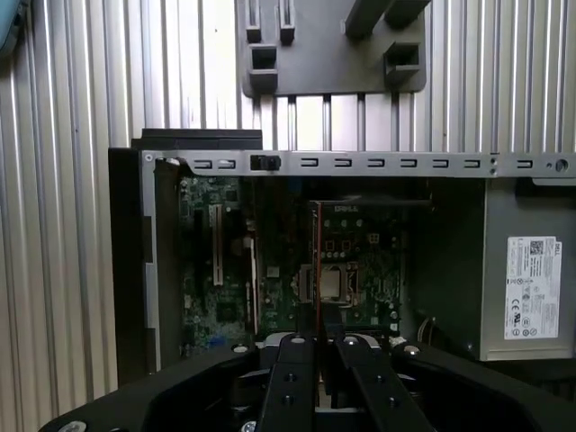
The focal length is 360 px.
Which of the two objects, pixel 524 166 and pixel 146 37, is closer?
pixel 524 166

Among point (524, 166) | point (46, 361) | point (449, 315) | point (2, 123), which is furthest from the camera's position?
point (46, 361)

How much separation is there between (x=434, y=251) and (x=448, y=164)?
128mm

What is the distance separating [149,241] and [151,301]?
0.135 ft

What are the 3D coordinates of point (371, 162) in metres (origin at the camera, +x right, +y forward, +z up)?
(0.054, 0.235, 0.038)

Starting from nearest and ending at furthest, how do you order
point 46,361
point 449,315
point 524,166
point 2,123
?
point 524,166 < point 449,315 < point 2,123 < point 46,361

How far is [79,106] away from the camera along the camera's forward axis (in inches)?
15.05

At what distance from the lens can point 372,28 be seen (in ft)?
1.232

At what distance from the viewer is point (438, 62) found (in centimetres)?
39.9

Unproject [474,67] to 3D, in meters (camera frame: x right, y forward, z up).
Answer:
(0.212, 0.402, 0.173)

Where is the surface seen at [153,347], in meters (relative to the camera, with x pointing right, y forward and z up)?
(-0.093, 0.243, -0.088)

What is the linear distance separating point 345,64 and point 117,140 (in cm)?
26.4

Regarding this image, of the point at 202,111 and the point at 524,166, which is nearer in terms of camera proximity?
the point at 524,166

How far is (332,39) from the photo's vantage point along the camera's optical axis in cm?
38.6

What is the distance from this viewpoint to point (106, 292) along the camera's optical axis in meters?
0.403

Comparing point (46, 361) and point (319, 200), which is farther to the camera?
point (46, 361)

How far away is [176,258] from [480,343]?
0.933 feet

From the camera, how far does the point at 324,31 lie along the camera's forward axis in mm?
385

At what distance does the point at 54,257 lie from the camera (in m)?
0.396

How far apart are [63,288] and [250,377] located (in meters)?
0.380

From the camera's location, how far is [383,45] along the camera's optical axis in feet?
1.278

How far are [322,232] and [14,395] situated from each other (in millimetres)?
403

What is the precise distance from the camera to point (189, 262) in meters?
0.390
